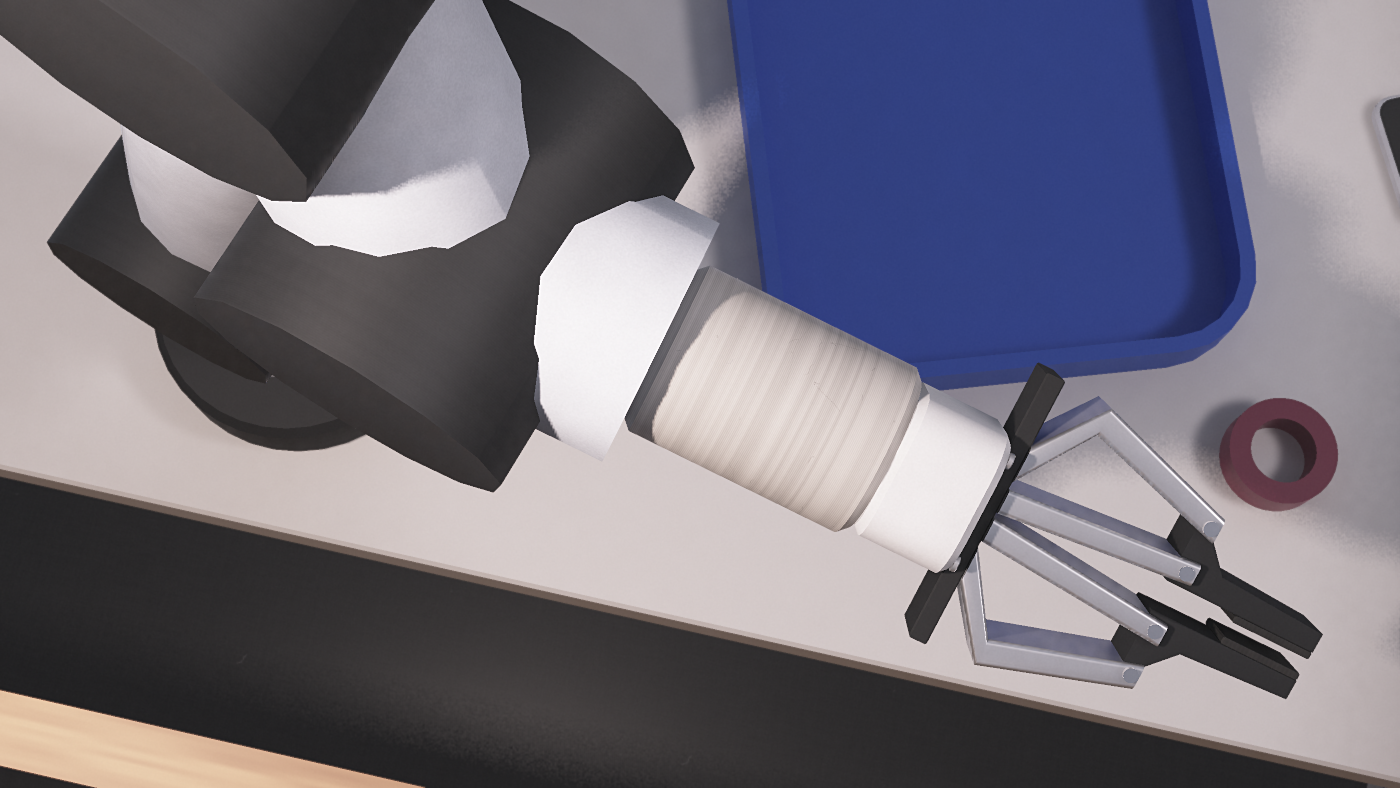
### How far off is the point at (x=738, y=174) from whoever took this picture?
100.6 cm

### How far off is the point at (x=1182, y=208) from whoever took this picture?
100.2 cm

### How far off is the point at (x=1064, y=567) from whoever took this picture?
57.7 cm

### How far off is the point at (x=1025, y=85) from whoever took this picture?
101.8 cm

